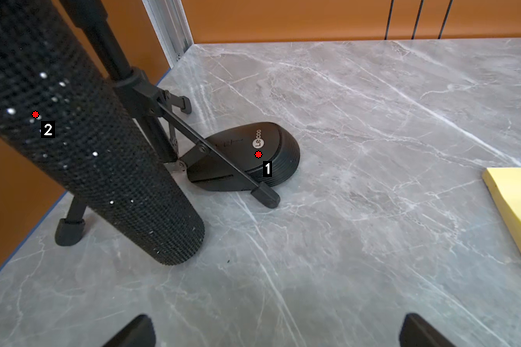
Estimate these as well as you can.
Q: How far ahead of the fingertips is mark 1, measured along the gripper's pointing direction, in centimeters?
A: roughly 12.7 cm
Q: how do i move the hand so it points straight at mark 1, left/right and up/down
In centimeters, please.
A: 1.6 cm to the left / 1.4 cm up
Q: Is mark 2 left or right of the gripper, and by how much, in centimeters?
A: 7.8 cm to the left
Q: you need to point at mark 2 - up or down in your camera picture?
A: up
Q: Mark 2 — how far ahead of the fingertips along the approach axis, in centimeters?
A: roughly 2.1 cm
